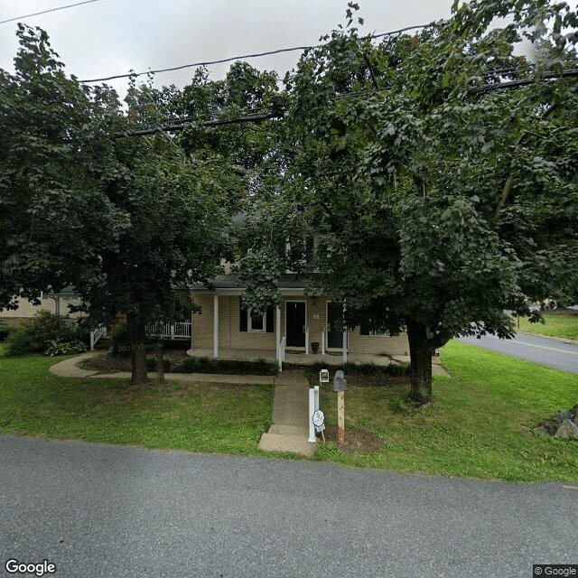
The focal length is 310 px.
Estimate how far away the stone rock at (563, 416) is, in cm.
565.4
